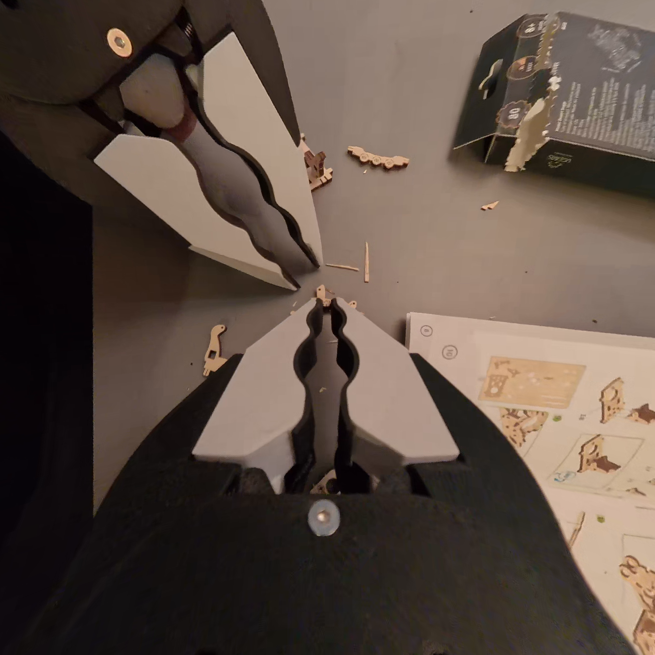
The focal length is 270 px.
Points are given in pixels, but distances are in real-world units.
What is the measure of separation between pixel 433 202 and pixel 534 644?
0.197 metres

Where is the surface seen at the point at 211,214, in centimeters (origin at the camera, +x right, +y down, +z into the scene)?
(-5.0, -4.9, 12.0)

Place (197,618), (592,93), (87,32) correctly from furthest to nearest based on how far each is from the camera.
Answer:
(592,93) > (87,32) > (197,618)

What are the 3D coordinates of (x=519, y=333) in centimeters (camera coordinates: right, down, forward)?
(10.5, 0.3, 15.1)

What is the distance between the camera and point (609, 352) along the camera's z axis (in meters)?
0.115

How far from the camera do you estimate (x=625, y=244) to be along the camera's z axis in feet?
0.576

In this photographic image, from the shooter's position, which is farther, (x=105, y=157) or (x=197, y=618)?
(x=105, y=157)

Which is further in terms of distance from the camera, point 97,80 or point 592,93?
point 592,93

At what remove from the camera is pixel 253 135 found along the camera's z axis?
0.368 feet

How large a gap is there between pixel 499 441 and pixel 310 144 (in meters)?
0.205

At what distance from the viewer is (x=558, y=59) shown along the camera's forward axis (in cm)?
16.6

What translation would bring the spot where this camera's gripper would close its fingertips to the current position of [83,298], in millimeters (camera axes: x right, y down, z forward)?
(-155, -3, 22)

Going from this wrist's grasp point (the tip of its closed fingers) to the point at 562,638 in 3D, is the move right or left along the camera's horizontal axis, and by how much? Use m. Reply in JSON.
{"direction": "right", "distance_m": 0.031}

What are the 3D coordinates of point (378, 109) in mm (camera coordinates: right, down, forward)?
(36, -155, 195)

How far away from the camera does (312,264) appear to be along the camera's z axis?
0.176 meters

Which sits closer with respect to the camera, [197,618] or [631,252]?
[197,618]

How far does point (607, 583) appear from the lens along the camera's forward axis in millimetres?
141

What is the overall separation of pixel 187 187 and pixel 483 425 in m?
0.133

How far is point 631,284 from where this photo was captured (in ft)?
0.562

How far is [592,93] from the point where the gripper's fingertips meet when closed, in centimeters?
19.8

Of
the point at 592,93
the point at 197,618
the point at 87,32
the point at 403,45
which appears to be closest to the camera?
the point at 197,618

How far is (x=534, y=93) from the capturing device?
159 millimetres

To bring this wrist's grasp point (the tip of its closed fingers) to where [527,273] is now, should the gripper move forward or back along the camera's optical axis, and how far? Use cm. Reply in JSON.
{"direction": "forward", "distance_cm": 2.1}

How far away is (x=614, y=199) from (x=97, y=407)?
0.350 m

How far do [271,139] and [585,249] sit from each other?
0.200 m

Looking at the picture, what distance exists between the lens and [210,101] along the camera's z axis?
10.1 cm
